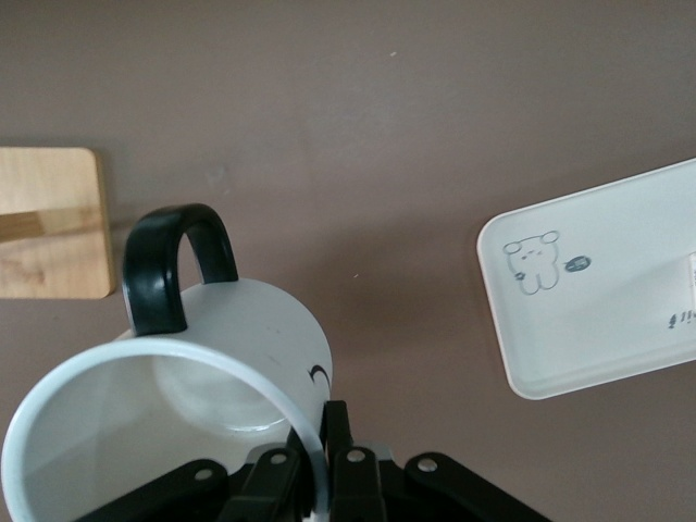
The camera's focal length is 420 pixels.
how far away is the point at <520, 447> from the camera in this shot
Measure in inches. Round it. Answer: It's about 20 in away.
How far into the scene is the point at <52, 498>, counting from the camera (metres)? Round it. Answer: Its depth is about 0.14 m.
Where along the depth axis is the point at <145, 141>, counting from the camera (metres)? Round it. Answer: That's 0.44 m.
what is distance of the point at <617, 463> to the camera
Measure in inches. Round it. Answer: I'd estimate 20 in.
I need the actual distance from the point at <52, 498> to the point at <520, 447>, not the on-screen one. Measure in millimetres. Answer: About 496 mm apart.
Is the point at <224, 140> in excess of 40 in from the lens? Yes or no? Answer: No.
